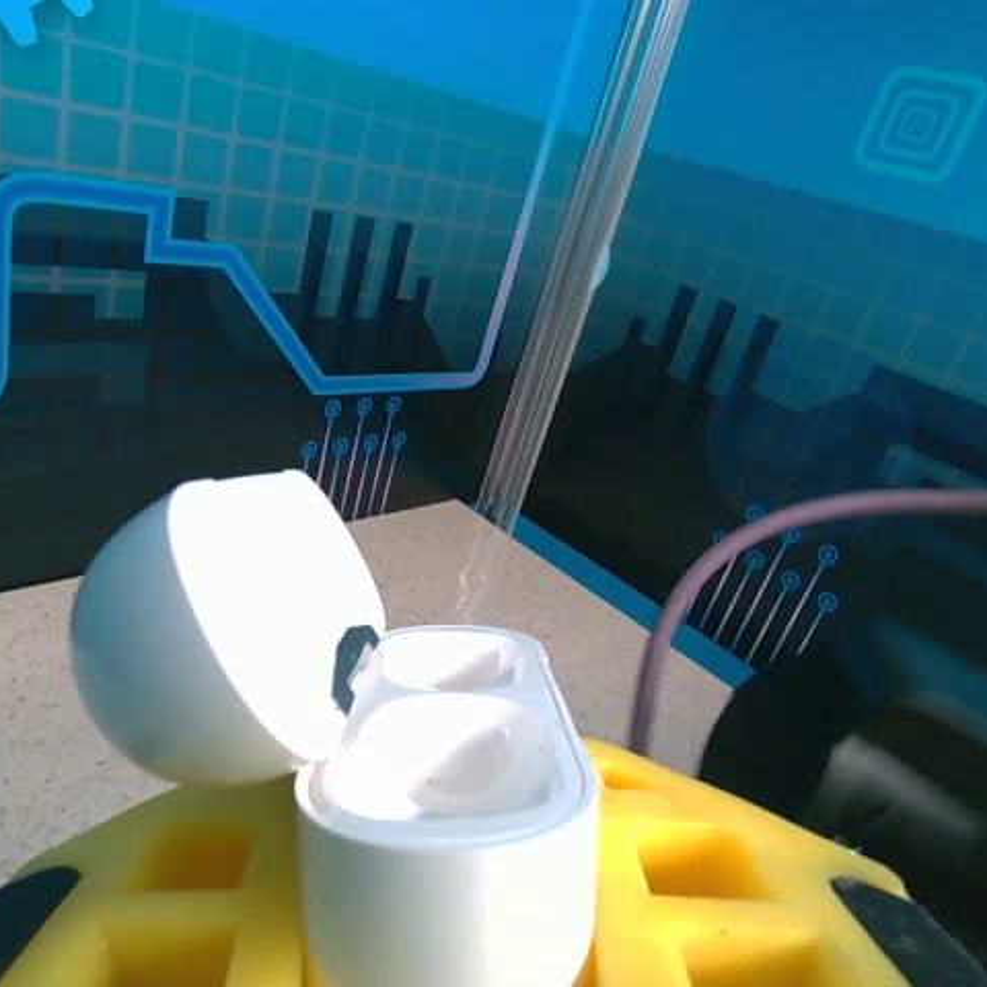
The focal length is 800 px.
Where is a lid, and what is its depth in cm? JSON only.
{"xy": [223, 607], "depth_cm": 5.9}
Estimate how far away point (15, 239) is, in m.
0.485
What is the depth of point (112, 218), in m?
0.519
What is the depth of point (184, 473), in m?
0.649
